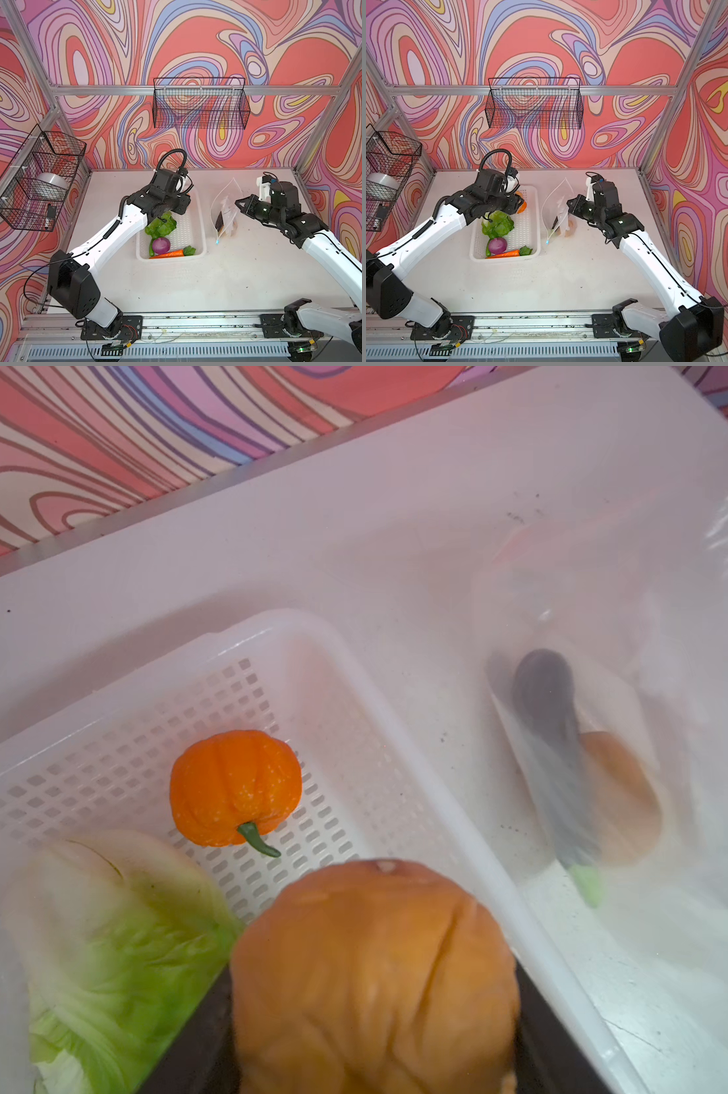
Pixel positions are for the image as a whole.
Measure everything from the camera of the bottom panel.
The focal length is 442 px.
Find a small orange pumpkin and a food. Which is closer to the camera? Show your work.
Small orange pumpkin: at (235, 788), depth ≈ 25.5 cm
Food: at (368, 956), depth ≈ 6.8 cm
Comparison: 6.8 < 25.5
Answer: food
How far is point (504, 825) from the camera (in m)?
0.336
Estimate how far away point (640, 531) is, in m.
0.440
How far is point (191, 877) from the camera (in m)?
0.258
